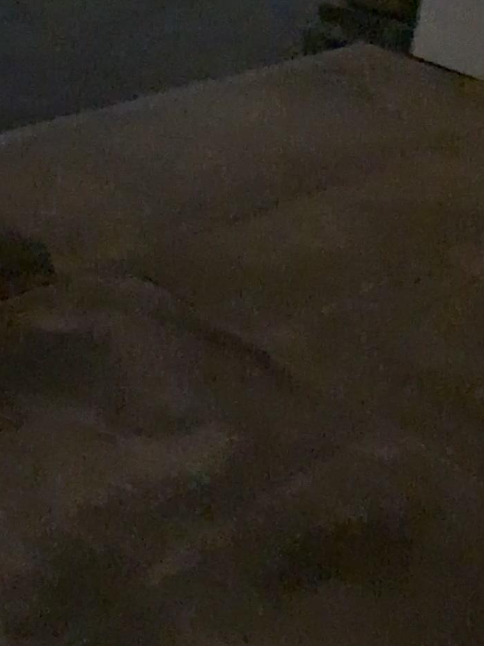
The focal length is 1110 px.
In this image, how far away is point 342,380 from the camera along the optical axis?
2578 mm

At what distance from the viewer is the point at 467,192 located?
357 cm

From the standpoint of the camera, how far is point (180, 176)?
3.51 meters

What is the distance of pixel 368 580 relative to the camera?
203 centimetres

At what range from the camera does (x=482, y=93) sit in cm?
441

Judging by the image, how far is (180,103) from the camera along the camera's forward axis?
409 centimetres

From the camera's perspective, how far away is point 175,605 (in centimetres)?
192

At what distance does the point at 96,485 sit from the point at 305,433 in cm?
48

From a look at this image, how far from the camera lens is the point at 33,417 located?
7.74 feet

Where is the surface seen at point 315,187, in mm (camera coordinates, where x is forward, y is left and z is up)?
(3519, -234, 429)

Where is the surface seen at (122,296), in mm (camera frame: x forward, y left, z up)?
(2823, 305, 66)

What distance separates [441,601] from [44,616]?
71cm

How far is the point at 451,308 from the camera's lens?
2.92m

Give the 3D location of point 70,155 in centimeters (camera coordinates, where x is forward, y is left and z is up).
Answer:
(361, 56, 54)
